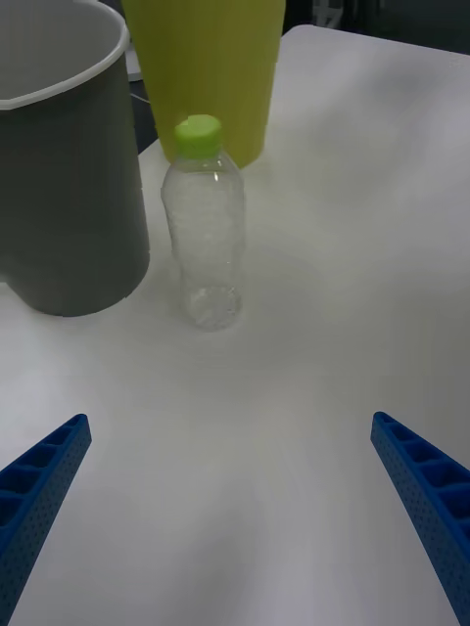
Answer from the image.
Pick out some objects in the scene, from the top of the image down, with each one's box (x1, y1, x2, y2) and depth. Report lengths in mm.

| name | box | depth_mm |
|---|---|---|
| gray plastic pitcher | [0, 0, 149, 316] | 321 |
| yellow-green plastic cup | [122, 0, 285, 167] | 418 |
| clear plastic bottle | [162, 115, 245, 330] | 268 |

